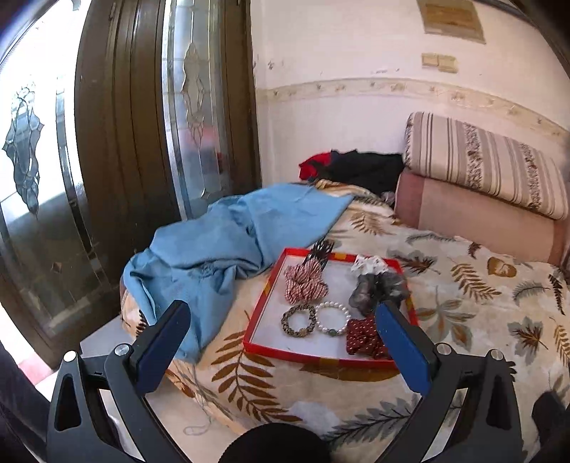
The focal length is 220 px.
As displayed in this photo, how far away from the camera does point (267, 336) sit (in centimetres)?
31.8

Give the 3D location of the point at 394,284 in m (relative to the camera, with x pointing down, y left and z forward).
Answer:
(0.075, -0.181, 0.319)

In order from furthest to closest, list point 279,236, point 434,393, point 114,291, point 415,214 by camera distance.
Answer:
point 114,291, point 415,214, point 279,236, point 434,393

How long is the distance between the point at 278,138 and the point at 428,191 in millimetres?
953

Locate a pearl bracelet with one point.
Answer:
[332,317]

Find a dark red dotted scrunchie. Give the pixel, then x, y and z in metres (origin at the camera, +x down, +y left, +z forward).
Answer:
(363, 337), at (0.138, -0.113, 0.271)

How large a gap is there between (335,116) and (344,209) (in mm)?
602

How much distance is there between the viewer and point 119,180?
698 mm

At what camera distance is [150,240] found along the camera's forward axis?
890mm

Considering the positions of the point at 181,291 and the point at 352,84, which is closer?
the point at 181,291

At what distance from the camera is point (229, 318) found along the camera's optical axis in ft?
1.156

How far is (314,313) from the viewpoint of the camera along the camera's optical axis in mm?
335

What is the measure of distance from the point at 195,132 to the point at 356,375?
1129mm

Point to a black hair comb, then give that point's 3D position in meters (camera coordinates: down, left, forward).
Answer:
[322, 251], at (0.027, -0.083, 0.456)

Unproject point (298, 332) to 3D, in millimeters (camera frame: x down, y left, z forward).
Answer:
(144, -23, 312)

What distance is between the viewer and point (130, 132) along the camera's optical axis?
2.195ft

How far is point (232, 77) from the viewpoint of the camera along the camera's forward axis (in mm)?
968

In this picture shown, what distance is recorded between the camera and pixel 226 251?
437mm

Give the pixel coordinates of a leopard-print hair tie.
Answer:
(298, 321)

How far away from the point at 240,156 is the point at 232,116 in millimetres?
250

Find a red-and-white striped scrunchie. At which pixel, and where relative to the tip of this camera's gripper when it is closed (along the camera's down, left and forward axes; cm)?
(305, 281), offset (4.3, -4.0, 25.6)

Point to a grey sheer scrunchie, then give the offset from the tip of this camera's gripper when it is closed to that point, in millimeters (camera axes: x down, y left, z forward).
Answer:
(374, 289), offset (52, -157, 218)

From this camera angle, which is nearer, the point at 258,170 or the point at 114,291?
the point at 114,291
